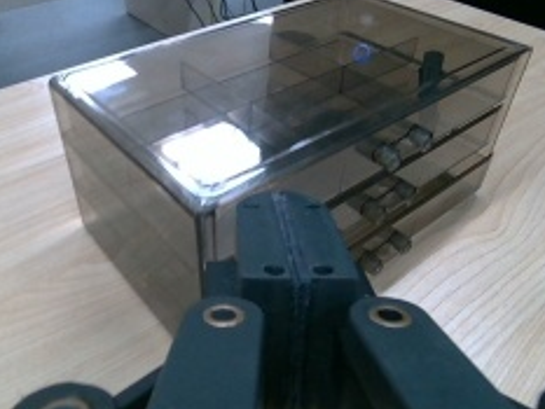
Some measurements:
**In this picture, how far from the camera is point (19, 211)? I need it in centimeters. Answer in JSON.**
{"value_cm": 31.3}

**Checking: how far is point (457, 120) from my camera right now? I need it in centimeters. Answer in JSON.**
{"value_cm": 28.2}

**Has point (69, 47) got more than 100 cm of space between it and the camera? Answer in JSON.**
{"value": true}

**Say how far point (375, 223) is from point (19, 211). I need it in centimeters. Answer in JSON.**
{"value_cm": 22.0}

